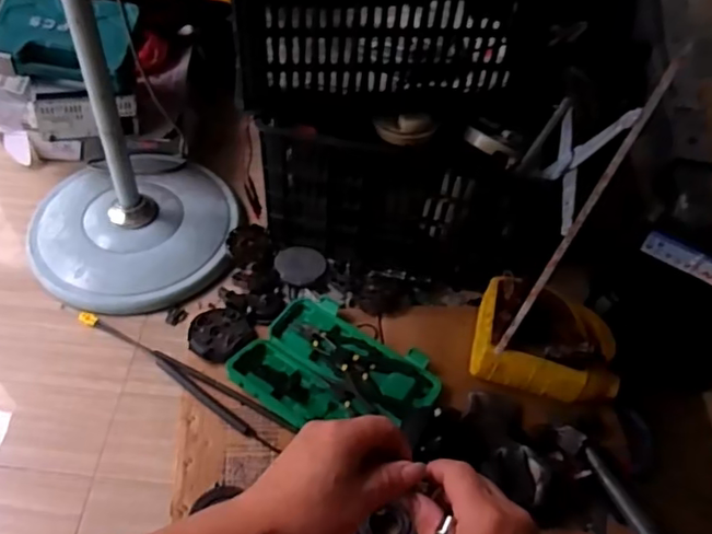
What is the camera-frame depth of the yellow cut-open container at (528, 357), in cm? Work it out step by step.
Edges: (472, 340), (619, 378)
Actual span parallel to the image plane ~ 24.3 cm
Span in the image = sqrt((619 - 472)**2 + (378 - 340)**2) = 152 px
Focal length ~ 630 px
Depth = focal length * actual span / span in the image = 630 * 24.3 / 152 = 100.7 cm
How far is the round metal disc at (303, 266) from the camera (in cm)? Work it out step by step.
Edges: (273, 265), (327, 265)
Actual span parallel to the image plane ~ 9.9 cm
Span in the image = 327 - 273 = 54 px
Depth = focal length * actual span / span in the image = 630 * 9.9 / 54 = 115.5 cm
